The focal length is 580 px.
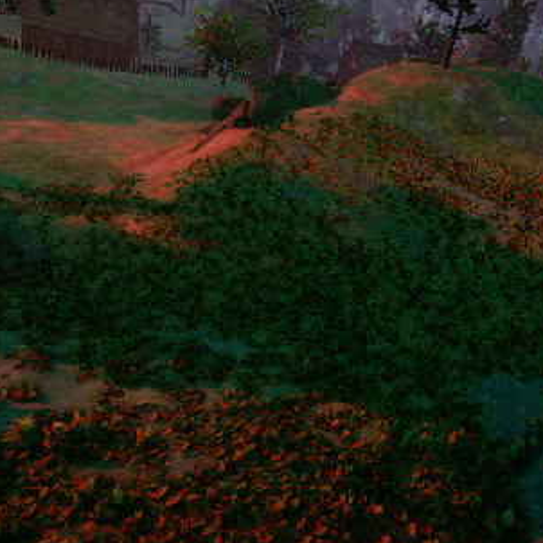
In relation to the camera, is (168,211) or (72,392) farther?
(168,211)

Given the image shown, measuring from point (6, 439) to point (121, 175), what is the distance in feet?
90.0

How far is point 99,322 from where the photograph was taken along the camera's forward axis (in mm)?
21080

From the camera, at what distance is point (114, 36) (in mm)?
77435

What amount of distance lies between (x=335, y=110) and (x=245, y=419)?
27.4 meters

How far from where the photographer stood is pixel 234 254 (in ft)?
89.7

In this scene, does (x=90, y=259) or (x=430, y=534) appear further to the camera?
(x=90, y=259)

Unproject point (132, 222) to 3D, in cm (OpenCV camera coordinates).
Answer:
(-674, -255, 3054)

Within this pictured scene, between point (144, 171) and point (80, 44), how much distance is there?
46.9 metres

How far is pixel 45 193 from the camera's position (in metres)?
35.9

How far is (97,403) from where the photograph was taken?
1501cm

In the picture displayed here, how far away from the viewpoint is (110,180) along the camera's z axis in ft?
121

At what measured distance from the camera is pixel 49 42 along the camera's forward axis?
77921 millimetres

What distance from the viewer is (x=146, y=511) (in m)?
10.4

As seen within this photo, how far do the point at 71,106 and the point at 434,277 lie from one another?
46.9 meters

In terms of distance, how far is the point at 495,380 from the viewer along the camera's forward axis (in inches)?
674

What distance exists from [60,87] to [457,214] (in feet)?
162

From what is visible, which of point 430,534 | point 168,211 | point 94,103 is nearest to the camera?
point 430,534

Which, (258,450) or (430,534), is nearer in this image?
(430,534)

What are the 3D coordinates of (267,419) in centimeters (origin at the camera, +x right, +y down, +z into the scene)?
(-1, 352, 1403)

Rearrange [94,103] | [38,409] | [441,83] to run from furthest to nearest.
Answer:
[94,103]
[441,83]
[38,409]

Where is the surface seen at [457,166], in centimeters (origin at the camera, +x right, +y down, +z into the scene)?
(1207, -682, 3548)

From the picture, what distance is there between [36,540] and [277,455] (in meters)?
4.50
